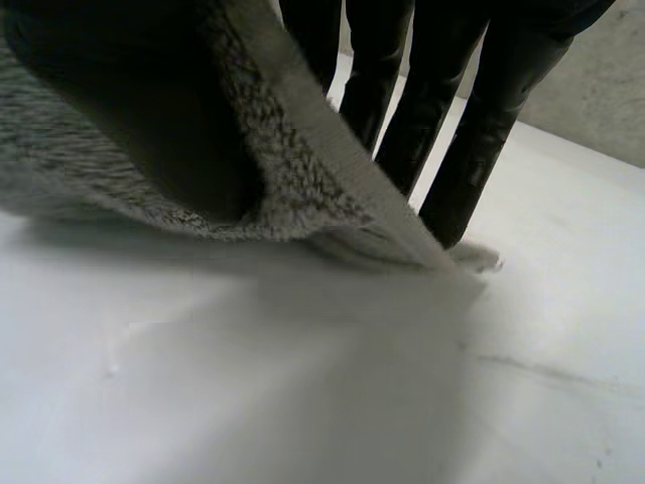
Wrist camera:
Operator: Where along the depth axis is the spot at pixel (565, 434), counting from the camera? Reply in plain English.
Robot: Looks like 124 mm.
Operator: Of the two, the spot at pixel (243, 448) and the spot at pixel (437, 156), which one is farther back? Reply in plain English.
Robot: The spot at pixel (437, 156).
Operator: Which of the spot at pixel (283, 355) and the spot at pixel (611, 232) is the camera farther from? Reply in plain English.
Robot: The spot at pixel (611, 232), it's more distant.
Operator: Need depth of the spot at pixel (340, 257) from the camera. Reply in plain English.
Robot: 178 mm.
Operator: Camera-to-spot at pixel (140, 384) range? Reply in plain English.
Robot: I'd estimate 107 mm.
